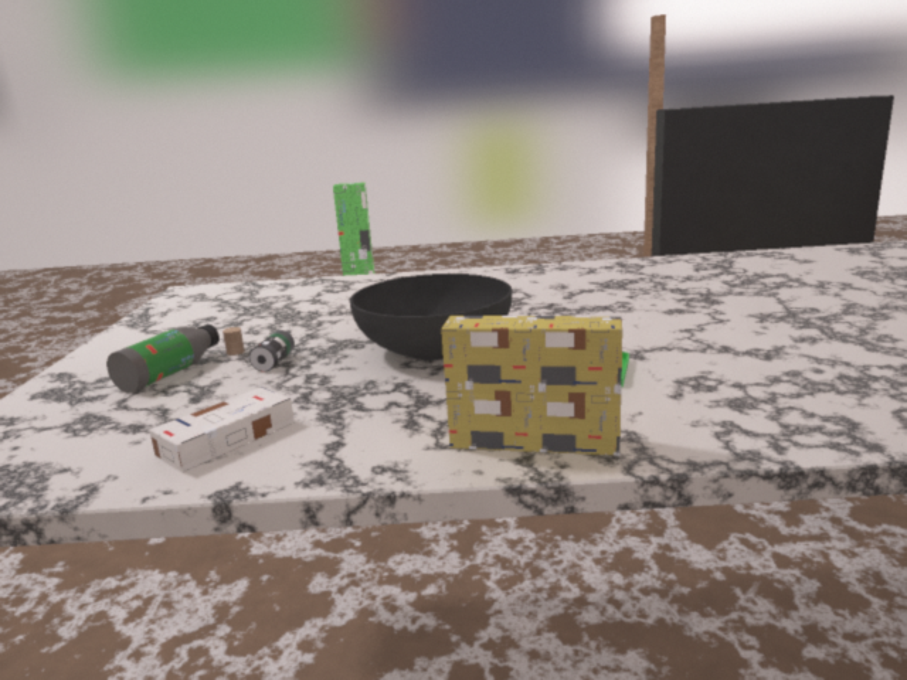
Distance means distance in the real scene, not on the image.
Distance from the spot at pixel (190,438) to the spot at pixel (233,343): 30 centimeters
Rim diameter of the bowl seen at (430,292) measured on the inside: 19 centimeters
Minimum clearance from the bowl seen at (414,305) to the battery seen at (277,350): 9 centimeters
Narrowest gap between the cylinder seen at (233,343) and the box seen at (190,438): 20 centimeters
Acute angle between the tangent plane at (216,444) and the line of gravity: 0°
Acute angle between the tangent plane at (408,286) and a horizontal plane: 81°
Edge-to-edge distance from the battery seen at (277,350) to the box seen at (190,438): 11 centimeters
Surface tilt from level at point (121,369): 90°
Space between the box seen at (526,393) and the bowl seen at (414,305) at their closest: 13 centimeters
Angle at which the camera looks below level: 19°
